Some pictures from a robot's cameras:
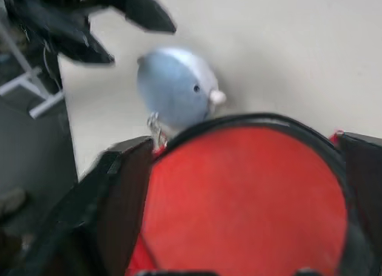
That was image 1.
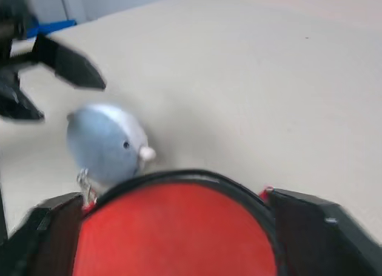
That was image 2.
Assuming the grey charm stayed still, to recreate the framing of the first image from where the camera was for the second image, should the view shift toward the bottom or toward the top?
Toward the bottom
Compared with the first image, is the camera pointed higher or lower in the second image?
Higher
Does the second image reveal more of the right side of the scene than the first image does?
Yes
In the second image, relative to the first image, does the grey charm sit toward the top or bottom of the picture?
Bottom
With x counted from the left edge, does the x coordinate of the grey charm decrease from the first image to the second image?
Yes
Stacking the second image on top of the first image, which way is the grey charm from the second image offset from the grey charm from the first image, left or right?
Left
